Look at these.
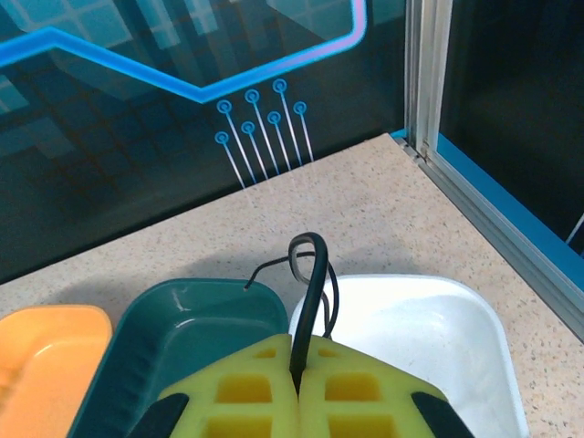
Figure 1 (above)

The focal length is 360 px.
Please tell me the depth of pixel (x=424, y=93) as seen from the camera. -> Around 18.8 inches.
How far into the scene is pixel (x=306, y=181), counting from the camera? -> Around 19.8 inches.
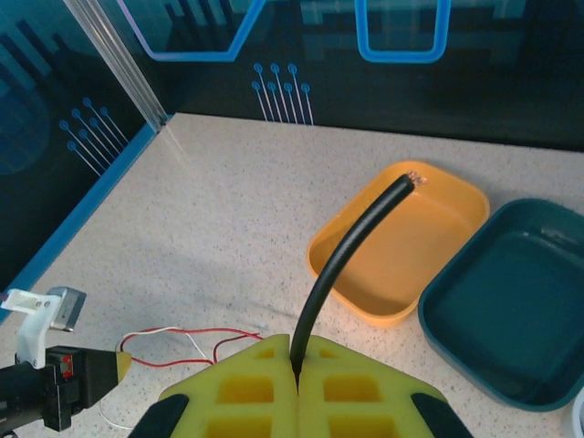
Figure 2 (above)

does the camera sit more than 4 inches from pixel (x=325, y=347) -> No.
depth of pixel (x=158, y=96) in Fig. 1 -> Around 16.0 inches.
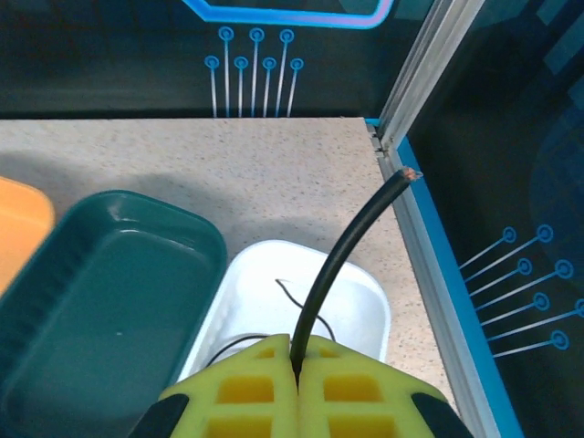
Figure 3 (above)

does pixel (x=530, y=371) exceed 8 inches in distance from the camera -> Yes.
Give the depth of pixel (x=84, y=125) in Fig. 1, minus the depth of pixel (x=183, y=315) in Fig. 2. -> -5.7 inches.
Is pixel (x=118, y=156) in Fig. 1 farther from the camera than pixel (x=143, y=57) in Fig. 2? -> No.
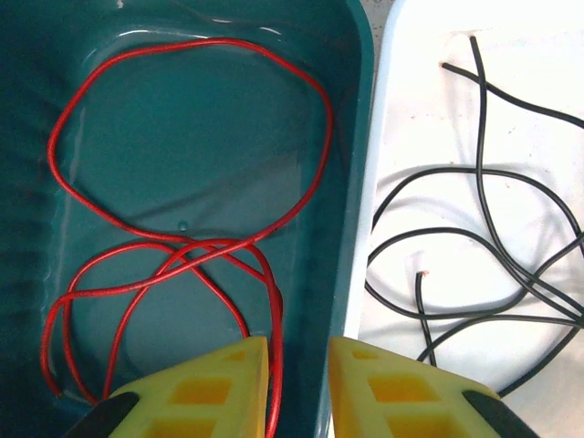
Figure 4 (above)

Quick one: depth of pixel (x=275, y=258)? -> Around 7.7 inches.
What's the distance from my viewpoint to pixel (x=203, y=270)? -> Around 7.7 inches.
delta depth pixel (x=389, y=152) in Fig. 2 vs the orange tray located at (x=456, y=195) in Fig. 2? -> Around 5.1 inches.
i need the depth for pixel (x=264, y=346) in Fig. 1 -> Around 3.3 inches.
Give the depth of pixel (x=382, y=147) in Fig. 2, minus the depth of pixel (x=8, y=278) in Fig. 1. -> 5.9 inches.
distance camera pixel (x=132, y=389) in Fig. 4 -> Around 2.6 inches.
